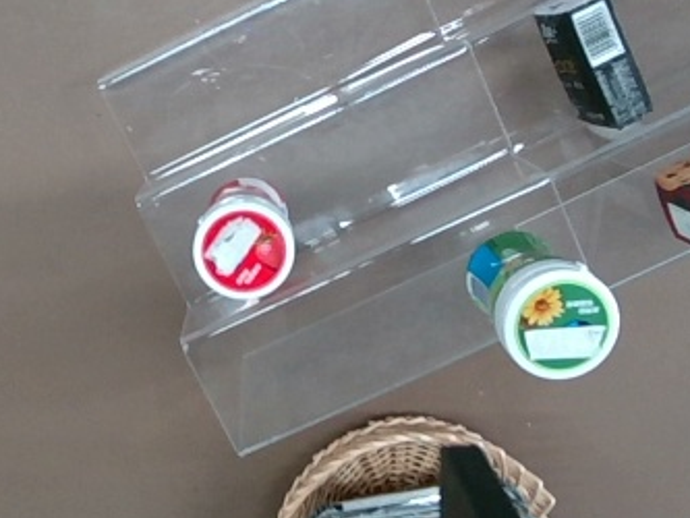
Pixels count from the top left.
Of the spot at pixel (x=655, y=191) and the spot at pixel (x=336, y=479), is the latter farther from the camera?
Yes.
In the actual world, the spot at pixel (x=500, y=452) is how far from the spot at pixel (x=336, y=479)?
12.1 cm
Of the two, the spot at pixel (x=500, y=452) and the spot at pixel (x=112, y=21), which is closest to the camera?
The spot at pixel (x=112, y=21).
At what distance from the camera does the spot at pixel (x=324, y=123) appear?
57.1 cm.
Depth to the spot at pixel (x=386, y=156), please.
Estimated at 58.6 cm.
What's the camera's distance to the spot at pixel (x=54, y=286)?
59.1 cm, roughly.
